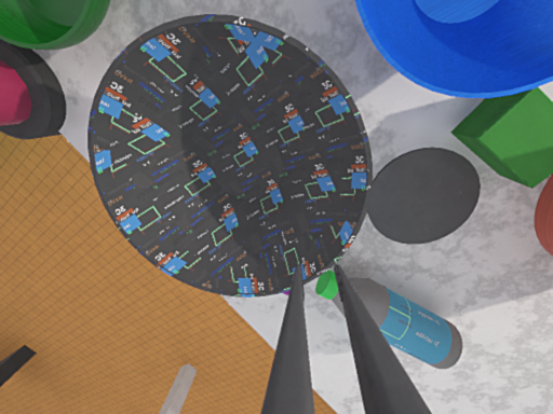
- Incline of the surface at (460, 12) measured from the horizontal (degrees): 0 degrees
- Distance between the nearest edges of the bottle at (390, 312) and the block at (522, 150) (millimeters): 151 mm
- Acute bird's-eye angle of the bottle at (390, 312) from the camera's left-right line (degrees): 29 degrees
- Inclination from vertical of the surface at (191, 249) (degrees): 42 degrees
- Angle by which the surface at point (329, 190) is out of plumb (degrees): 43 degrees
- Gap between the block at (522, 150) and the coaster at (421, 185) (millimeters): 7 mm
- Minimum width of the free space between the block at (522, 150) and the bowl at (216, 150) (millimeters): 90 mm
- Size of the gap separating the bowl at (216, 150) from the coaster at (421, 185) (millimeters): 58 mm
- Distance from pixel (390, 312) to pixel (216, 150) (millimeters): 243 mm
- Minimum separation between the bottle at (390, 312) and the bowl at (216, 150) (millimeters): 49 mm
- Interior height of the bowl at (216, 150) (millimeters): 71 mm
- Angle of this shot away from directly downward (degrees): 25 degrees
